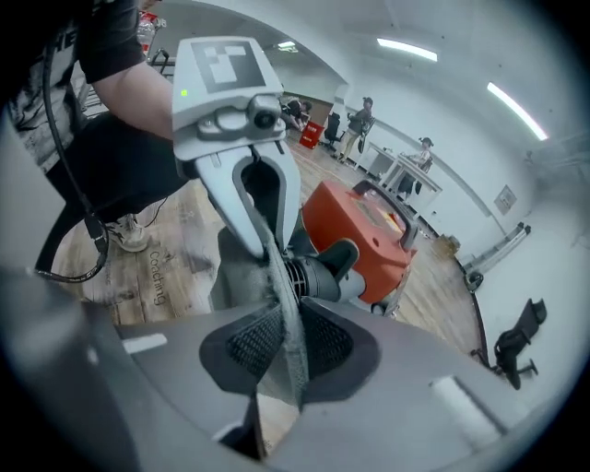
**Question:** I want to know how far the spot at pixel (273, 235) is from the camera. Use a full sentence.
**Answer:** The spot at pixel (273, 235) is at a depth of 138 mm.

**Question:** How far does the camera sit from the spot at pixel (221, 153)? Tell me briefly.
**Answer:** The spot at pixel (221, 153) sits 113 mm from the camera.

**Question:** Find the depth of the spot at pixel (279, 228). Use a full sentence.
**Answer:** The distance from the camera to the spot at pixel (279, 228) is 137 mm.

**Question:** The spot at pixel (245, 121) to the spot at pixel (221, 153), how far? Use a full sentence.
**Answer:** A string stretched from the spot at pixel (245, 121) to the spot at pixel (221, 153) would measure 39 mm.

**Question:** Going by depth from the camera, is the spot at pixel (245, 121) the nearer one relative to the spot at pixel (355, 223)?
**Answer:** yep

